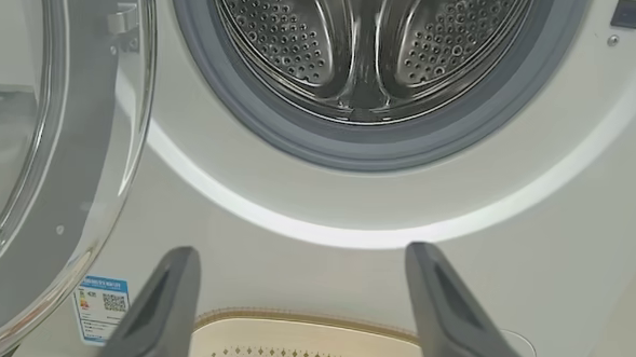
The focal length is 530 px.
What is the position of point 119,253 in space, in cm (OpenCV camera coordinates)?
(-18.2, 6.9, 48.8)

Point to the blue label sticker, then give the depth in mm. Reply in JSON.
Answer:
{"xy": [103, 310], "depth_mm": 526}

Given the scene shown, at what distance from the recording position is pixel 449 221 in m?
0.463

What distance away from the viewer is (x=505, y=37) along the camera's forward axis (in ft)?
1.318

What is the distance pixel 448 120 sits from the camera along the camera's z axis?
42.2 centimetres

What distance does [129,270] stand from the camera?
1.631 feet

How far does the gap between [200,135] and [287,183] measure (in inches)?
3.36

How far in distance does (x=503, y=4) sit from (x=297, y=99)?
17.1cm

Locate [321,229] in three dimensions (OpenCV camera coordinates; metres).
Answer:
(0.003, 0.044, 0.472)

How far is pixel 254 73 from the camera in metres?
0.431

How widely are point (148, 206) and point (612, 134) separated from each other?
0.375 meters

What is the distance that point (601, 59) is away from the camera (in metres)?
0.394

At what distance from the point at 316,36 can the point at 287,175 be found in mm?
119

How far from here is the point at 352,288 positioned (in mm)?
495

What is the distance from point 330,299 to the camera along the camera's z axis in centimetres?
50.1
